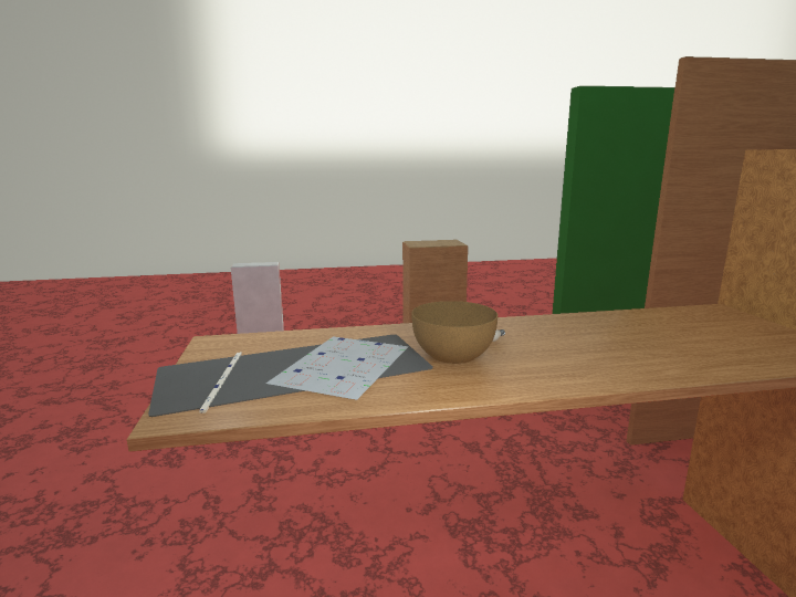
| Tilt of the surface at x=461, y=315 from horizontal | 80° |
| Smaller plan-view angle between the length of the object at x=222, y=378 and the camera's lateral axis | 86° |
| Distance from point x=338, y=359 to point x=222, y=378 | 25.6 cm |
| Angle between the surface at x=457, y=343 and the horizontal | 79° |
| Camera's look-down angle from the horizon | 16° |
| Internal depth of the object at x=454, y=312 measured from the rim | 9.6 cm |
